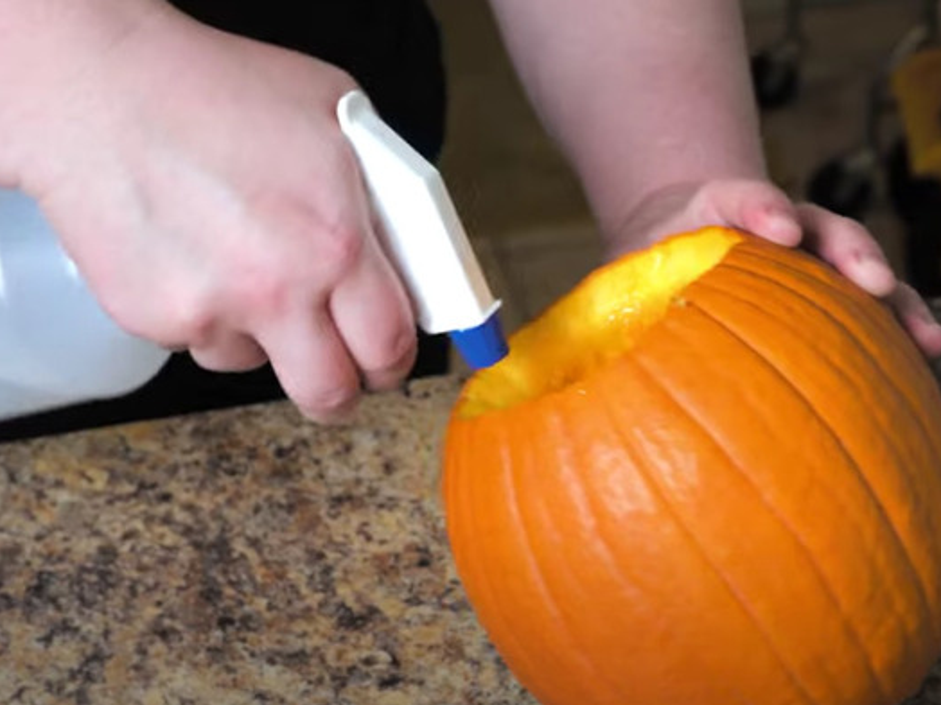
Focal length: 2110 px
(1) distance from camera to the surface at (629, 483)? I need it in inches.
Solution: Roughly 28.3 inches.
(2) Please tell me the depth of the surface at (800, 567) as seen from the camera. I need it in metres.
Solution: That's 0.722 metres.
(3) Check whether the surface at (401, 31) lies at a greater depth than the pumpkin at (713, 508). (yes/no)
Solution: Yes
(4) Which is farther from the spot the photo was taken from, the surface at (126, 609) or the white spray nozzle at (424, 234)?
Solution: I think the surface at (126, 609).
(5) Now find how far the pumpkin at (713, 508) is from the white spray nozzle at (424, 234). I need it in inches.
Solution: The distance is about 5.3 inches.
